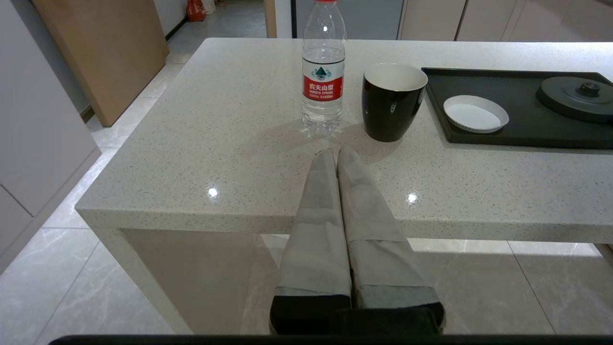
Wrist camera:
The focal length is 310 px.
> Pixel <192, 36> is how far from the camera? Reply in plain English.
The camera is 125.6 in from pixel <192, 36>.
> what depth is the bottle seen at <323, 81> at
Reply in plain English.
17.5 in or so.
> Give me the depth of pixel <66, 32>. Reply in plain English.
62.2 in or so.
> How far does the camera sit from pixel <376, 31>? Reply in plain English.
Estimated at 70.2 in.
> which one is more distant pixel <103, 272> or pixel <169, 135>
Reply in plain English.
pixel <103, 272>
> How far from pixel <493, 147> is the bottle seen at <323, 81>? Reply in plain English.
It's about 11.3 in.
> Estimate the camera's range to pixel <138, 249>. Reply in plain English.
Roughly 18.3 in.
